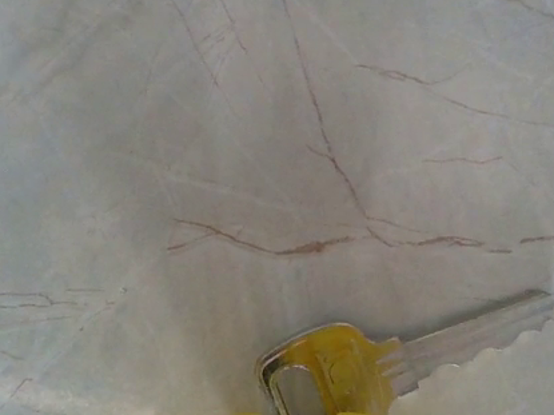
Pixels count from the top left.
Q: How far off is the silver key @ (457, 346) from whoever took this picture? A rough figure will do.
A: About 9 cm.
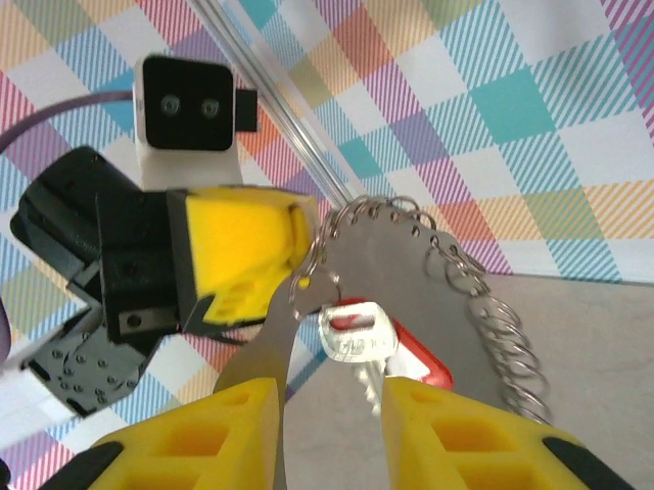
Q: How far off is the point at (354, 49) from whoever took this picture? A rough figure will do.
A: About 63 cm.
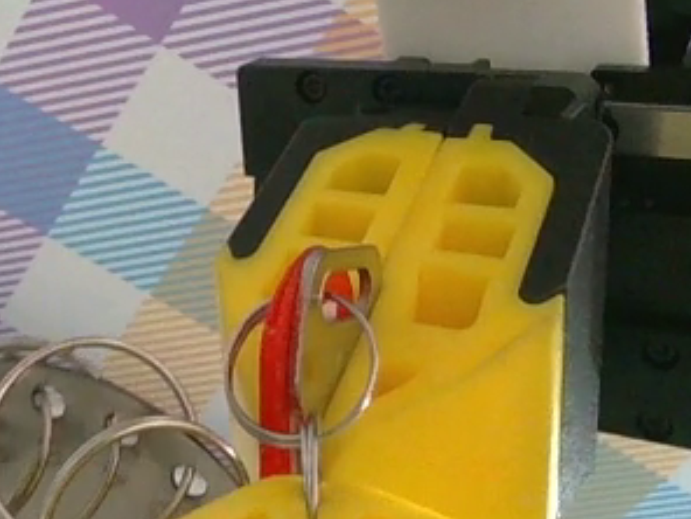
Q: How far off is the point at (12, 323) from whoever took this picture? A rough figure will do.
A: About 71 cm.
